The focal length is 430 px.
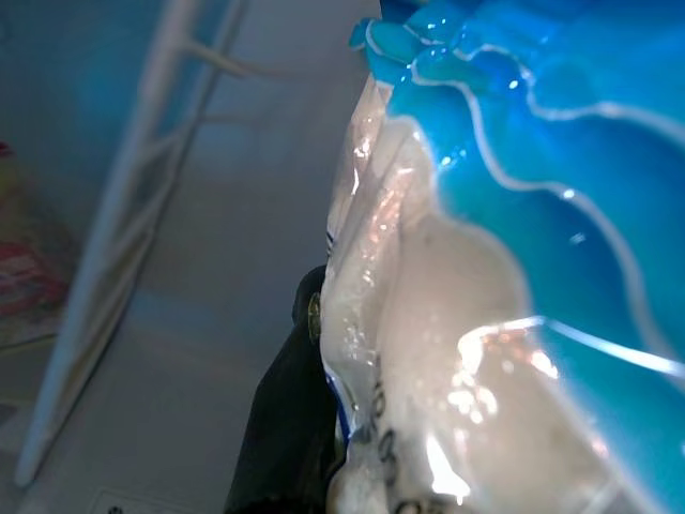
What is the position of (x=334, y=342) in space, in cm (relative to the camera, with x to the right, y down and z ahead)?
(-0.1, 1.3, 6.5)

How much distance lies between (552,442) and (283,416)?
0.036 metres

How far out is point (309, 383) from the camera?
0.213ft

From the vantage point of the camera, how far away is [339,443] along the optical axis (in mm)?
62

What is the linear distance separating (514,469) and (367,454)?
19 mm

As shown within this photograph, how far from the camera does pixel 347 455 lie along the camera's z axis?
0.061m

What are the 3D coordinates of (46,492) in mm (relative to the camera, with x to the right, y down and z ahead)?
(-123, 99, 179)

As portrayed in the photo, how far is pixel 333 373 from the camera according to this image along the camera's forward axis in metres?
0.064

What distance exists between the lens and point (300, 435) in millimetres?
60

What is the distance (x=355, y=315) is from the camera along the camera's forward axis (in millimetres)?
64

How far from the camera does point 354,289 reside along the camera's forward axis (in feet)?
0.213

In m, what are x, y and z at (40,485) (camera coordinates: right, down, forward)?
(-0.127, 0.097, 0.180)

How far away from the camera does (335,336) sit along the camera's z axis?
0.065m

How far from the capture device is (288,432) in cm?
6.1

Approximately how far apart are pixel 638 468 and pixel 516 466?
0.56 inches
